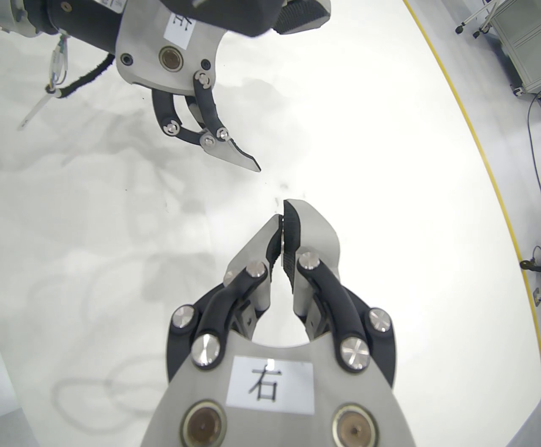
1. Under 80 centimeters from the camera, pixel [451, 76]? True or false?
false
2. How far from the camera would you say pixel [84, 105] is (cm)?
17.1 centimeters
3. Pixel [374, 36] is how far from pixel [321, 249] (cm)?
34.2 centimeters
